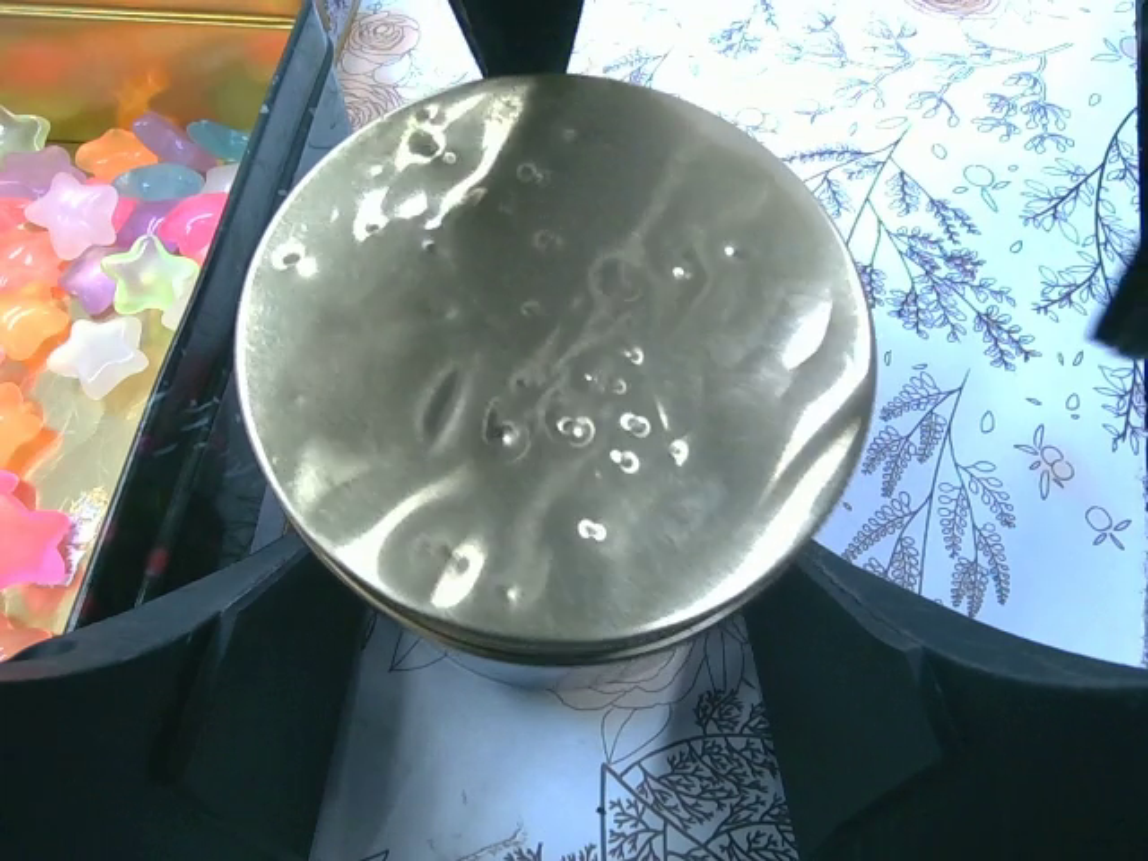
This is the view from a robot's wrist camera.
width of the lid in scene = 0.079 m
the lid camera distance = 0.089 m
